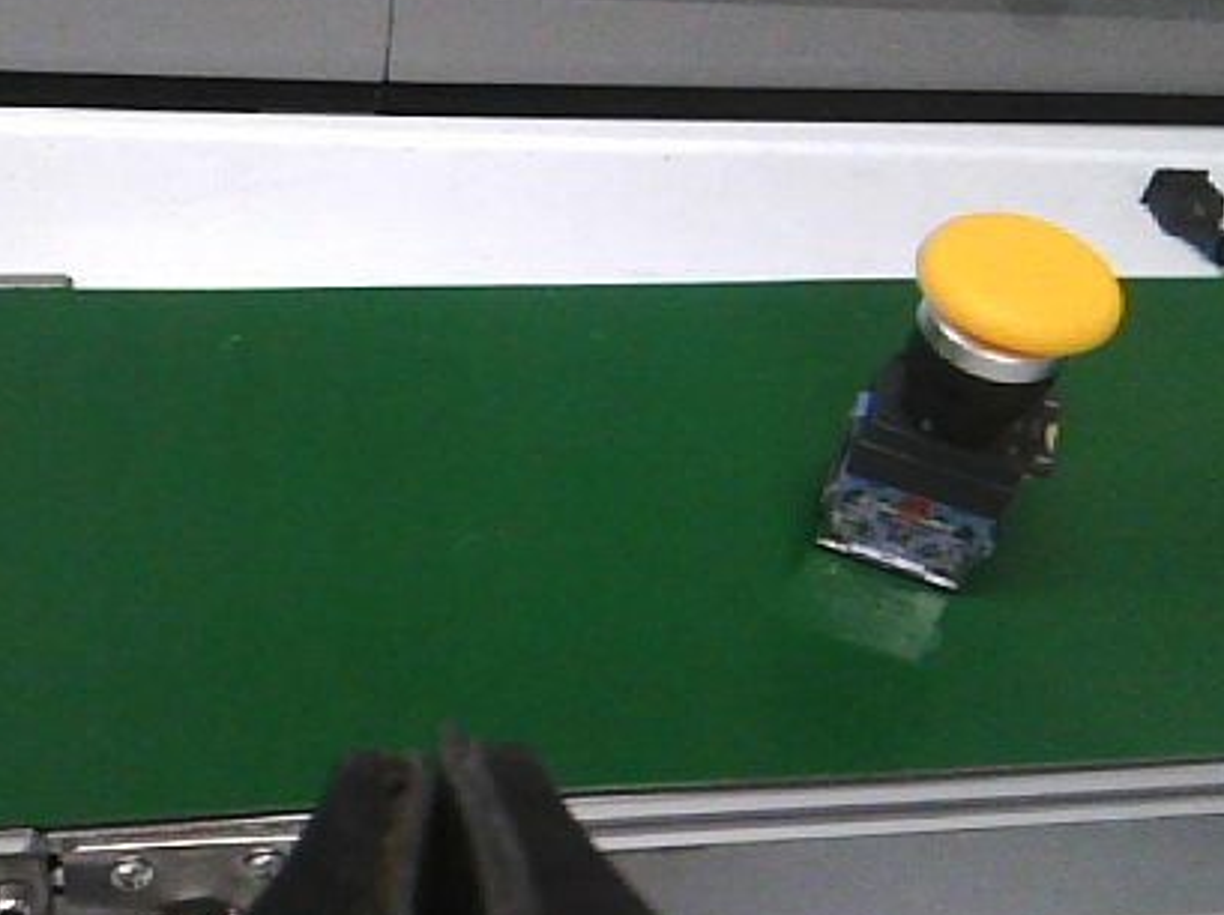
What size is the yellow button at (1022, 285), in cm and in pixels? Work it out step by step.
Real size ~ 3.9 cm
Edges: (921, 245), (1116, 323)
Apparent size = sqrt((1116 - 921)**2 + (323 - 245)**2) = 210 px
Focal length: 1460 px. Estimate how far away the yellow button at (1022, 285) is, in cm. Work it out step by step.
Depth = focal length * real size / apparent size = 1460 * 3.9 / 210 = 27.1 cm
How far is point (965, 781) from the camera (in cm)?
29.4
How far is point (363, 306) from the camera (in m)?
0.370
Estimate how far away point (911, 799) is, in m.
0.294
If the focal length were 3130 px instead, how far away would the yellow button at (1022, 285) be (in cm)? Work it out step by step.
Depth = focal length * real size / apparent size = 3130 * 3.9 / 210 = 58.1 cm
